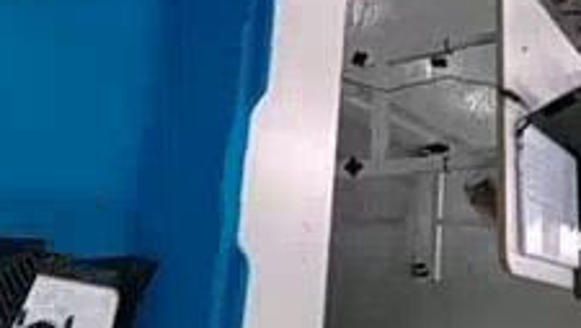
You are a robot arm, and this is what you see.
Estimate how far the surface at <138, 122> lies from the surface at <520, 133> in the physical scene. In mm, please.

I'd say 873 mm.

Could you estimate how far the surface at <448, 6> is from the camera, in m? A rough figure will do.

Estimated at 2.70 m.

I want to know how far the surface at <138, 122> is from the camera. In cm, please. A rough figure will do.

About 32 cm.

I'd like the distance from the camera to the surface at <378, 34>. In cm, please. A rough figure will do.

Roughly 218 cm from the viewpoint.

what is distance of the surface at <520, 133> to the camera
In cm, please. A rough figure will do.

Maybe 104 cm.

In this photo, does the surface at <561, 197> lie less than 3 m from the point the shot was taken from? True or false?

true

